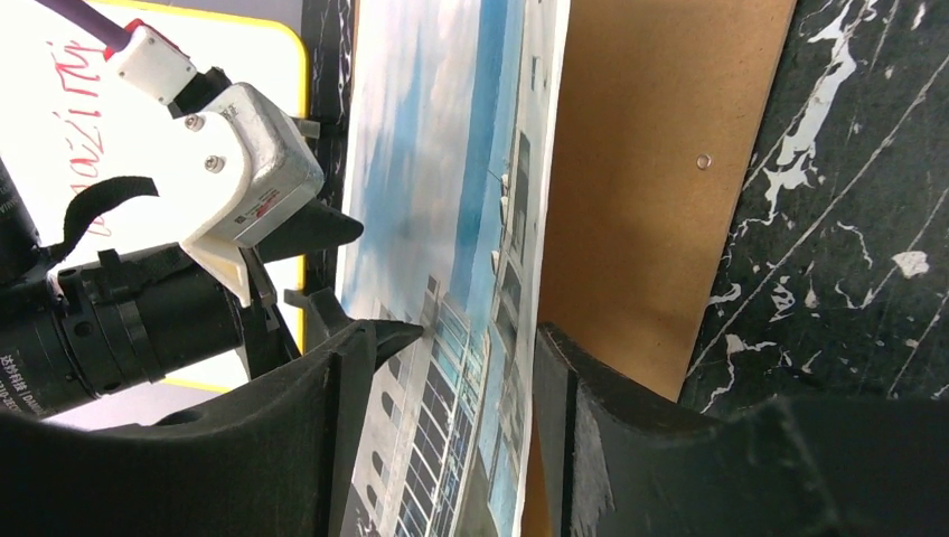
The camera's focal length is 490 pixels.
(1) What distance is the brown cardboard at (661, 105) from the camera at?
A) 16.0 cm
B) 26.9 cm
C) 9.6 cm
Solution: A
